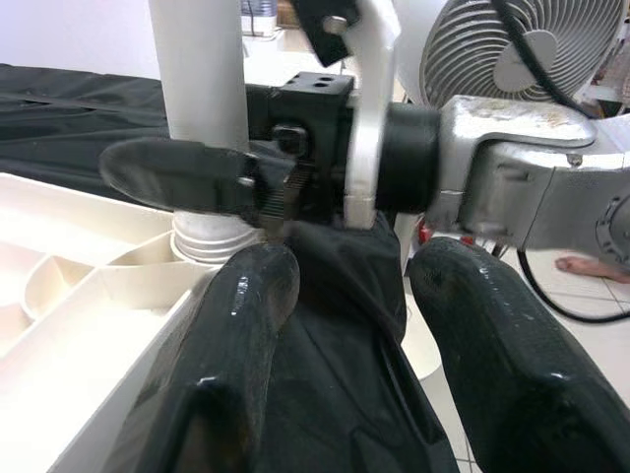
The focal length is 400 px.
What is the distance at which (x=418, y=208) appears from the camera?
0.514 feet

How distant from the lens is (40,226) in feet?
0.803

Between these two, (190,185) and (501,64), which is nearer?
(190,185)

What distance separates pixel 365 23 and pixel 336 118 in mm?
33

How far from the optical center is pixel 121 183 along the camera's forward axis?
0.572 feet

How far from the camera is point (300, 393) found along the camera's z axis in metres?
0.176

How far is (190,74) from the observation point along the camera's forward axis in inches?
6.29

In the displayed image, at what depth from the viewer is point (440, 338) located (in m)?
0.082

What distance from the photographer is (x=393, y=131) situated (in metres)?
0.145

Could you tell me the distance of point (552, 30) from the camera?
39.1cm

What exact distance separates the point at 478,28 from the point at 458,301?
0.415m

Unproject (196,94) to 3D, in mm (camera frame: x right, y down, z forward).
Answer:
(-51, -58, 162)

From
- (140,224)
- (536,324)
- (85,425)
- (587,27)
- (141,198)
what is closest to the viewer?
(536,324)

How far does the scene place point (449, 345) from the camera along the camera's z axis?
0.077 meters

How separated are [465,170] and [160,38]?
0.131m

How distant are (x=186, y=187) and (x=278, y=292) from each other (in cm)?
9.9

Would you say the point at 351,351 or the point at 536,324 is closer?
the point at 536,324

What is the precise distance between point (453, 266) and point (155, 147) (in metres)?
0.135

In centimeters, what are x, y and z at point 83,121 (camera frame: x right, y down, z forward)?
(-24.1, -11.4, 39.6)

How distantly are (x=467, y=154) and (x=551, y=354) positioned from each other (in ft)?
0.310

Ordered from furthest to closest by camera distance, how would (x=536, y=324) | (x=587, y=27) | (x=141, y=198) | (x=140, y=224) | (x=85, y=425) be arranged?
(x=587, y=27) → (x=140, y=224) → (x=141, y=198) → (x=85, y=425) → (x=536, y=324)

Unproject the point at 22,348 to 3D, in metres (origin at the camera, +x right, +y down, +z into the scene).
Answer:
(-0.123, 0.048, 0.160)

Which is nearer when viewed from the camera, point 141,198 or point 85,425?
point 85,425
